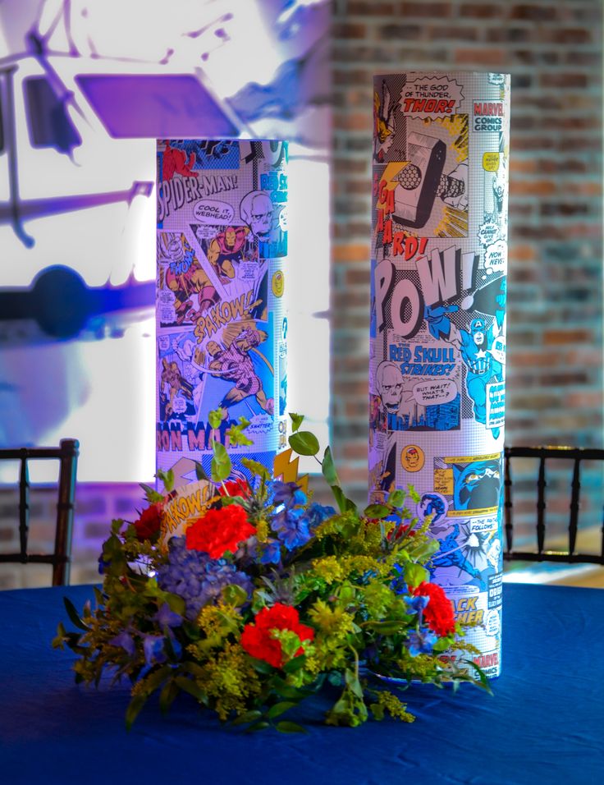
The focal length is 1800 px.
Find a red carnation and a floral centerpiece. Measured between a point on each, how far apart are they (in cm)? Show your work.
Red carnation: pixel (263, 636), depth ≈ 177.1 cm
Floral centerpiece: pixel (270, 603), depth ≈ 181.9 cm
Gap across the image ≈ 2.8 cm
Depth gap = 181.9 − 177.1 = 4.8 cm
Total distance = √(gap across the image² + depth gap²) = √(2.8² + 4.8²) = 5.6 cm
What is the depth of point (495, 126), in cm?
192.6
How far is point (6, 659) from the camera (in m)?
2.068
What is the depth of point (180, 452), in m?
2.102
